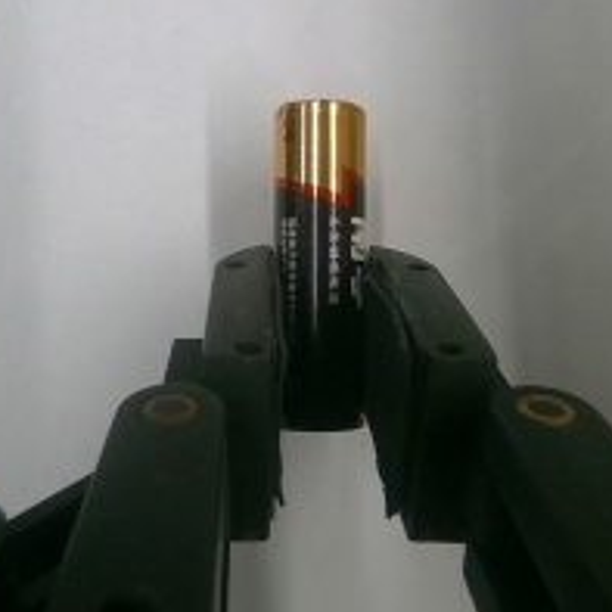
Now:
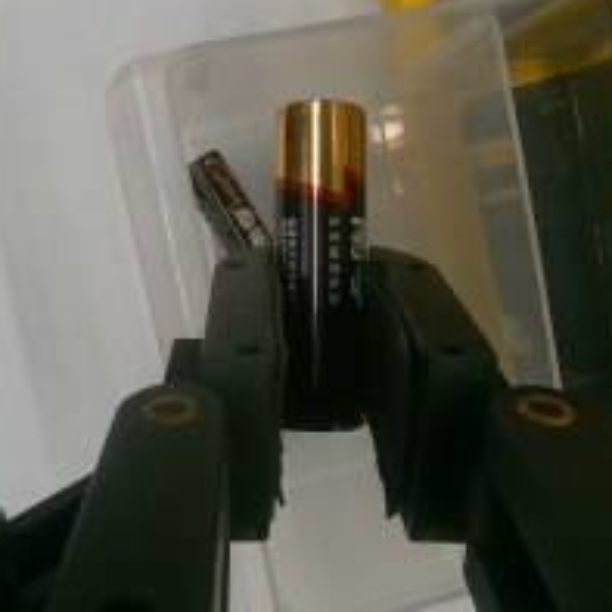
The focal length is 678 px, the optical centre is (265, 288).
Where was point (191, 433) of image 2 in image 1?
on the gripper
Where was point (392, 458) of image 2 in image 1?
on the gripper
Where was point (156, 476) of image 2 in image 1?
on the gripper
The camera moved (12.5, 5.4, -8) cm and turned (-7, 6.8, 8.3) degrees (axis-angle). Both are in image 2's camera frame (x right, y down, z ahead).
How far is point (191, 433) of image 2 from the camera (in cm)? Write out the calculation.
In image 1: it moves with the camera, so can't triangulate
Depth ≈ 6.8 cm
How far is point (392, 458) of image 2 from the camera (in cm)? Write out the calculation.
In image 1: it moves with the camera, so can't triangulate
Depth ≈ 8.4 cm
